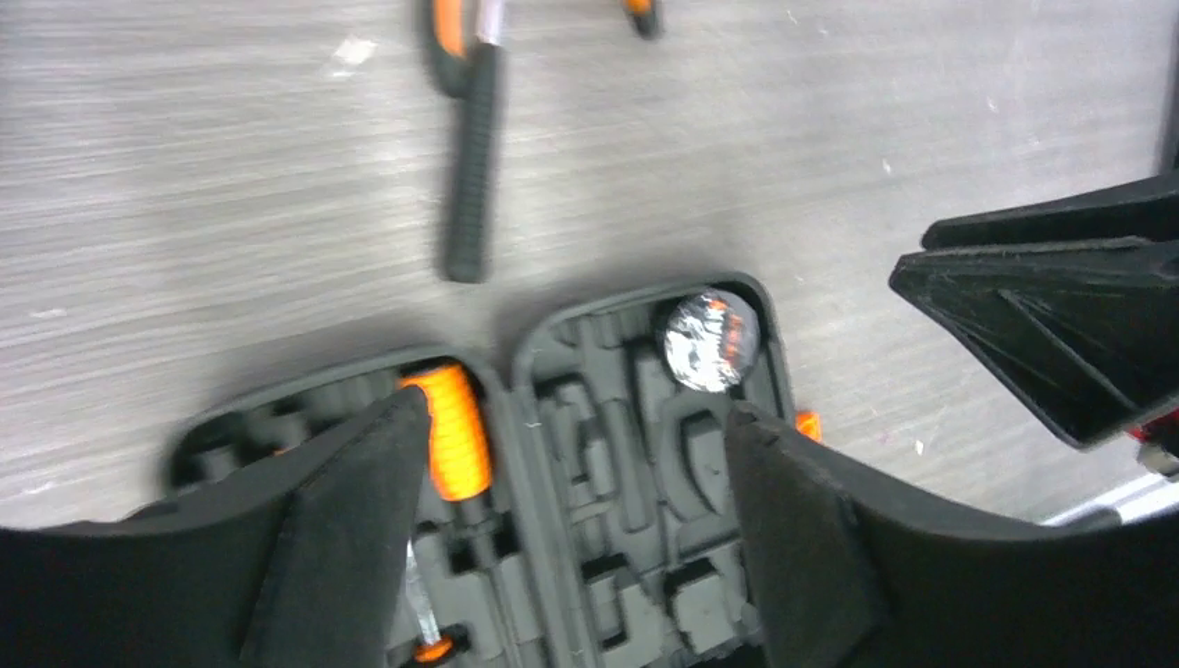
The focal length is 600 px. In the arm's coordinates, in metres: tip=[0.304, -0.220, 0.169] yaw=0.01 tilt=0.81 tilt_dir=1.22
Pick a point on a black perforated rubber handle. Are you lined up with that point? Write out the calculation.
Black perforated rubber handle: pixel (469, 208)
Going straight down, the gripper lands at: (467, 332)
Offset right in the image ≈ 0.000 m
Offset up in the image ≈ 0.060 m
Image right, in the arm's axes = (cos(yaw), sin(yaw)) = (cos(0.01), sin(0.01)) = (1.000, 0.010)
Image up, in the arm's axes = (-sin(yaw), cos(yaw)) = (-0.010, 1.000)
Move = offset right × image right + offset up × image up = 0.000 × (1.000, 0.010) + 0.060 × (-0.010, 1.000) = (-0.001, 0.060) m
Goal = tip + move = (0.304, -0.220) + (-0.001, 0.060) = (0.303, -0.160) m
Distance to move = √((-0.001)² + 0.060²) = 0.060 m
Lined up (within 0.02 m)? 0.060 ≥ 0.02, so no
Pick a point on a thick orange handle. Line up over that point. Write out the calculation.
Thick orange handle: pixel (460, 458)
Going straight down, the gripper lands at: (467, 332)
Offset right in the image ≈ -0.010 m
Offset up in the image ≈ -0.053 m
Image right, in the arm's axes = (cos(yaw), sin(yaw)) = (cos(0.01), sin(0.01)) = (1.000, 0.010)
Image up, in the arm's axes = (-sin(yaw), cos(yaw)) = (-0.010, 1.000)
Move = offset right × image right + offset up × image up = -0.010 × (1.000, 0.010) + (-0.053) × (-0.010, 1.000) = (-0.009, -0.053) m
Goal = tip + move = (0.304, -0.220) + (-0.009, -0.053) = (0.295, -0.273) m
Distance to move = √((-0.009)² + (-0.053)²) = 0.054 m
Lined up before the move (within 0.02 m)? 0.054 ≥ 0.02, so no
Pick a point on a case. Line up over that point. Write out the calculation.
Case: pixel (612, 590)
Going straight down, the gripper lands at: (467, 332)
Offset right in the image ≈ 0.072 m
Offset up in the image ≈ -0.142 m
Image right, in the arm's axes = (cos(yaw), sin(yaw)) = (cos(0.01), sin(0.01)) = (1.000, 0.010)
Image up, in the arm's axes = (-sin(yaw), cos(yaw)) = (-0.010, 1.000)
Move = offset right × image right + offset up × image up = 0.072 × (1.000, 0.010) + (-0.142) × (-0.010, 1.000) = (0.073, -0.141) m
Goal = tip + move = (0.304, -0.220) + (0.073, -0.141) = (0.377, -0.361) m
Distance to move = √(0.073² + (-0.141)²) = 0.159 m
Lined up before the move (within 0.02 m)? 0.159 ≥ 0.02, so no
